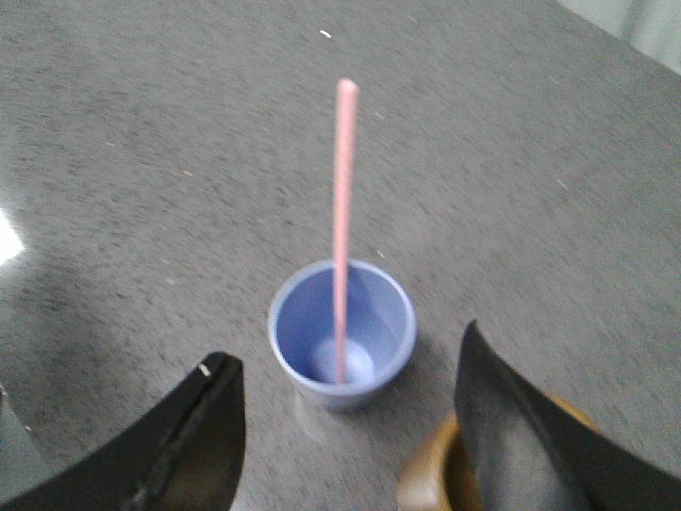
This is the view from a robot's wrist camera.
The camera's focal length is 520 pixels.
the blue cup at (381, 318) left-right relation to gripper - right
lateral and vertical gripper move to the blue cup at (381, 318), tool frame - right: 2.4 cm, down: 9.0 cm
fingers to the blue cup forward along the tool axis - 19.5 cm
